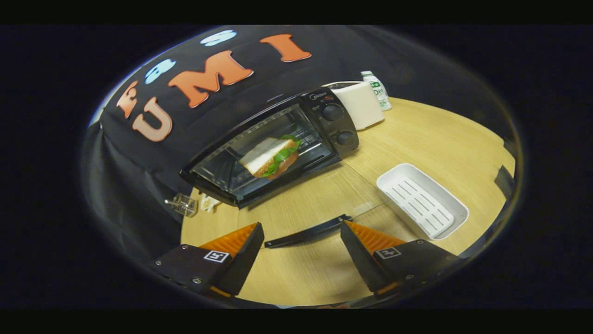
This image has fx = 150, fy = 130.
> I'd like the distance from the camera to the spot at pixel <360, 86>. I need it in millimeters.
281
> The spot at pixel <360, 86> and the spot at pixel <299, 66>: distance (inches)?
18.2
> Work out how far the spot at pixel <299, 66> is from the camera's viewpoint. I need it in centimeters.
55.0
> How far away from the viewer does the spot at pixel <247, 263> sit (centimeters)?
9.2
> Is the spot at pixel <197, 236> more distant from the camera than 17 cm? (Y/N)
Y.
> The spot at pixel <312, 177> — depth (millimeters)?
341
